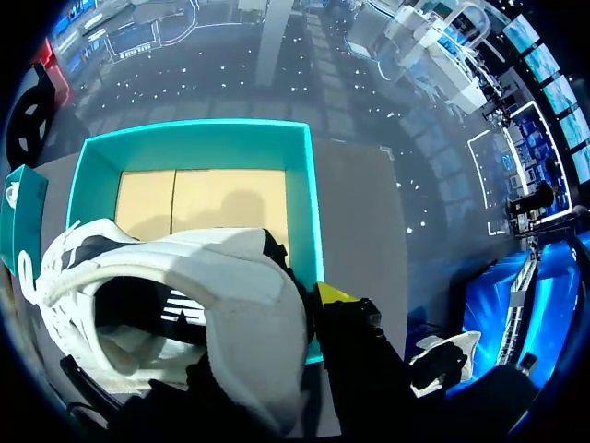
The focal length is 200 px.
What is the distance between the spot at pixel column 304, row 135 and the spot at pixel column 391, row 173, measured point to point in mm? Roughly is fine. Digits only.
302
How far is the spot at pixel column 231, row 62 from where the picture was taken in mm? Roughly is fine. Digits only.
408
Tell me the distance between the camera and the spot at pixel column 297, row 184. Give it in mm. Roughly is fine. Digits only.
276
